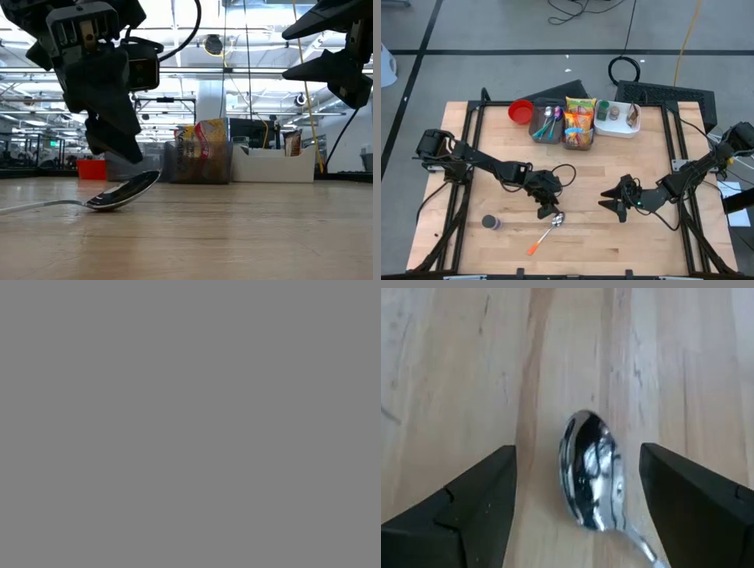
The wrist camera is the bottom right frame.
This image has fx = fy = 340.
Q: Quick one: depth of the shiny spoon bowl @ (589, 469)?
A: The shiny spoon bowl @ (589, 469) sits about 146 millimeters away.
